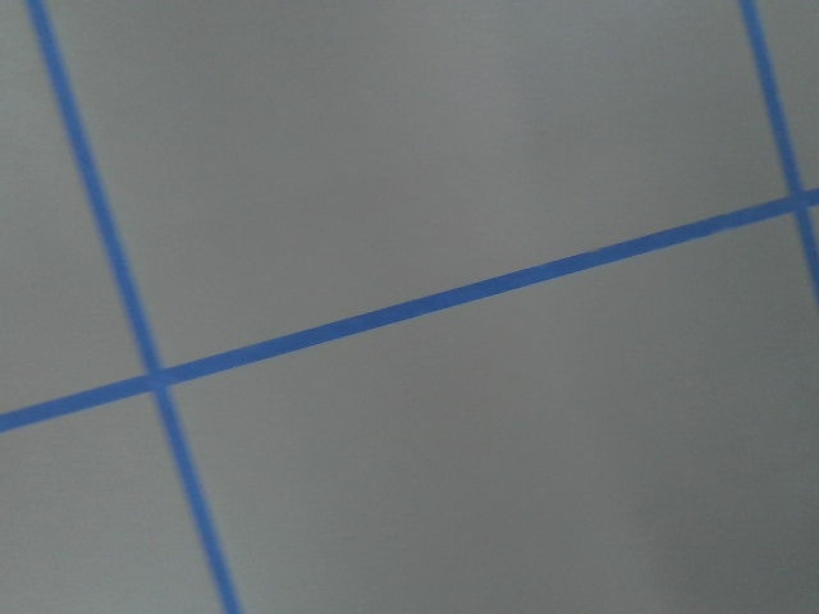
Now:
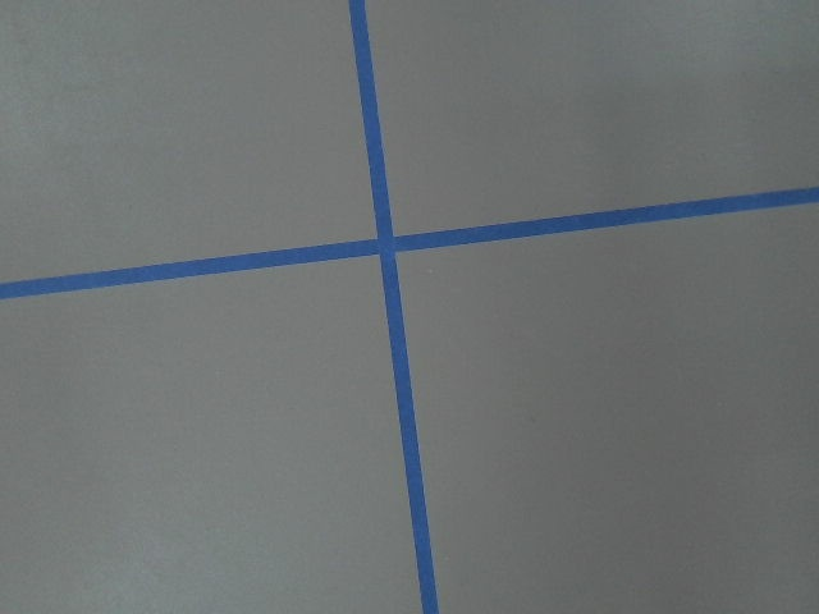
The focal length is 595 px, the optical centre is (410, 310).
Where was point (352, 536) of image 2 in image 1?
out of view
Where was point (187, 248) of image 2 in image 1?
out of view
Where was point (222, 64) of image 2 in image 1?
out of view
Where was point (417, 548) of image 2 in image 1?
out of view
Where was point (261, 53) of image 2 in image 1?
out of view
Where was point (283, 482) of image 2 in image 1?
out of view
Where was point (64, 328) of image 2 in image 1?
out of view
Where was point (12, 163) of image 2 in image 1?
out of view
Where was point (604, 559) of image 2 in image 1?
out of view
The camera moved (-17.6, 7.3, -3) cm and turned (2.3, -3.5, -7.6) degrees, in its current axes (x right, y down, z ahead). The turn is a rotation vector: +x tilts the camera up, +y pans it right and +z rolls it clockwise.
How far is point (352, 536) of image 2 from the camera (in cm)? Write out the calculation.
In image 1: out of view, so can't triangulate
Depth ≈ 37.9 cm
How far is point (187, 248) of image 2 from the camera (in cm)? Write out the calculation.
In image 1: out of view, so can't triangulate
Depth ≈ 37.7 cm
